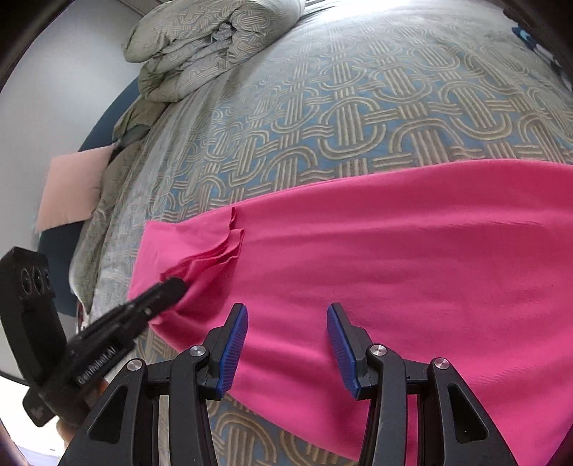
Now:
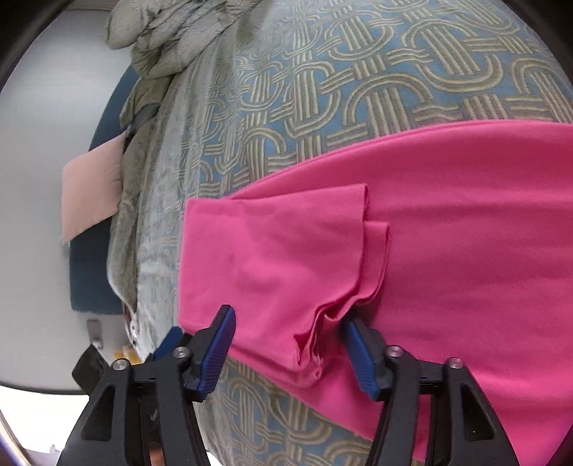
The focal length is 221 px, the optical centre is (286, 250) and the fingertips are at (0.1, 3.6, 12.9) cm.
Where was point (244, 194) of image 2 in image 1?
[193, 221]
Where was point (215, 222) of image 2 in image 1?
[169, 241]
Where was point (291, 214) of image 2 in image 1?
[221, 238]
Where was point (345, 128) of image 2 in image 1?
[260, 184]
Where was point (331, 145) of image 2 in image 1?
[249, 195]
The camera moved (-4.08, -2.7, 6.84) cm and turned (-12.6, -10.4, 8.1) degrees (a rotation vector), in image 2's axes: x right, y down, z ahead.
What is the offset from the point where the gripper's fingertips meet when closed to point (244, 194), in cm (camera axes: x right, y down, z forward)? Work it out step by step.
Same point in image 1: (193, 221)
Lens distortion: too large to triangulate
Depth ≈ 18.0 cm
Right of the camera ≈ -3.5 cm
Down from the camera ≈ -4.7 cm
Offset = (right, down, depth) − fingertips = (-3.5, -4.7, 18.0) − (0.1, 3.6, 12.9) = (-3.6, -8.3, 5.1) cm
Between the fingers? no
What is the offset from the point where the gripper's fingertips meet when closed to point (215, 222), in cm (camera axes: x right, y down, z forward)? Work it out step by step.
Same point in image 1: (169, 241)
Lens distortion: too large to triangulate
Depth ≈ 19.1 cm
Right of the camera ≈ -6.3 cm
Down from the camera ≈ -2.5 cm
Offset = (right, down, depth) − fingertips = (-6.3, -2.5, 19.1) − (0.1, 3.6, 12.9) = (-6.4, -6.1, 6.2) cm
Between the fingers? no
